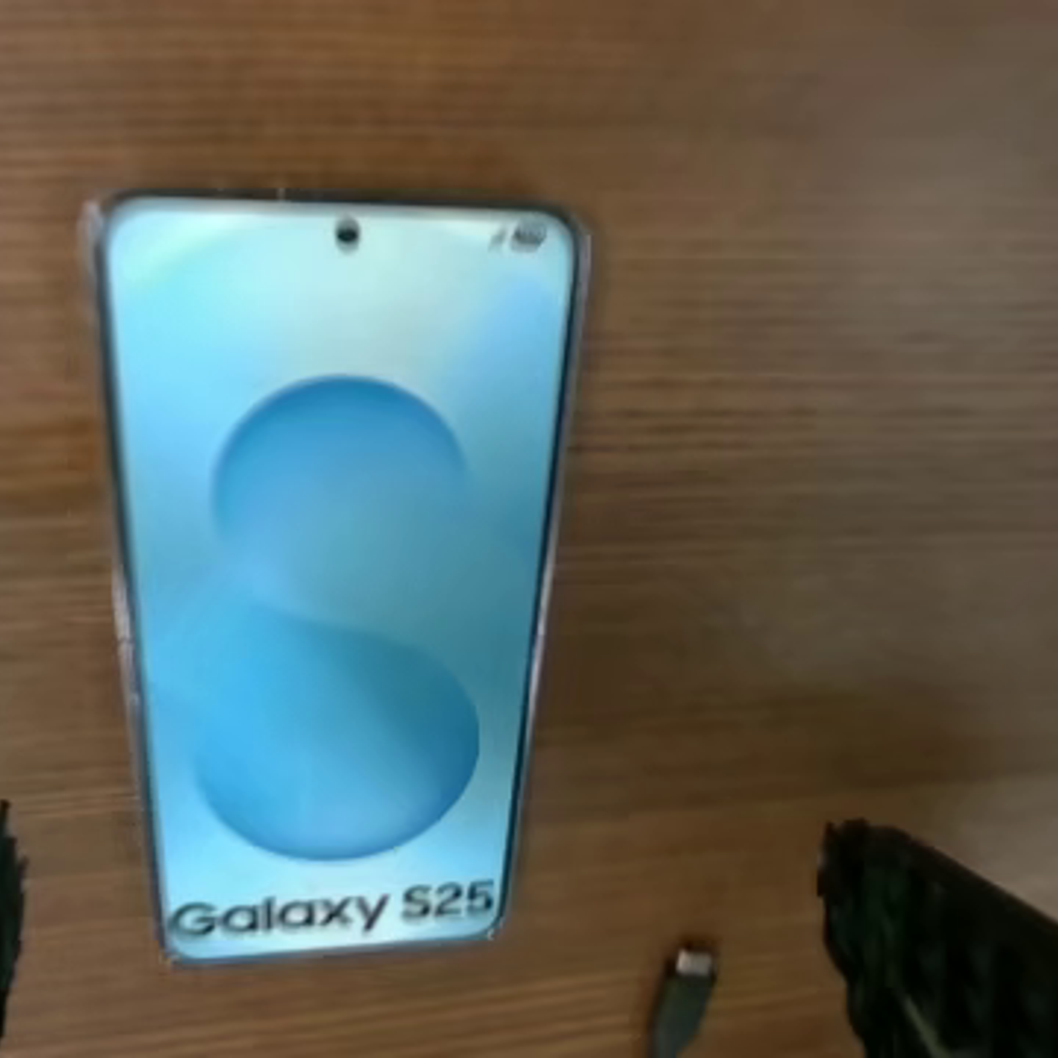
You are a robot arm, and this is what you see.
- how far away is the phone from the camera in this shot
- It's about 5.4 inches away.
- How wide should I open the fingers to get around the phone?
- Looks like 2.8 inches.
